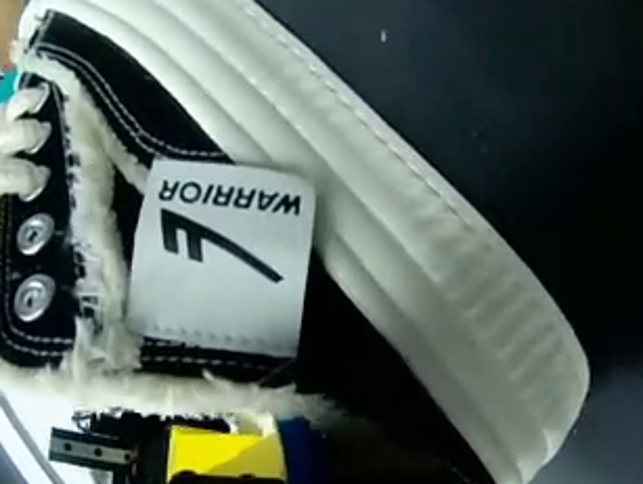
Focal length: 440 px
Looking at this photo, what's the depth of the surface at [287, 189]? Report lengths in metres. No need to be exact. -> 0.10 m
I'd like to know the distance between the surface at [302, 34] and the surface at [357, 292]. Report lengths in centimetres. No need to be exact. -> 6 cm
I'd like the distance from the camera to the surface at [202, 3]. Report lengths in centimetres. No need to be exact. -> 11 cm
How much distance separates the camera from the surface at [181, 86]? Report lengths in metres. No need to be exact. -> 0.11 m
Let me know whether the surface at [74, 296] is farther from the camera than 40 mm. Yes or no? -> yes
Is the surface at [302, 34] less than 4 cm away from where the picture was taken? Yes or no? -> no
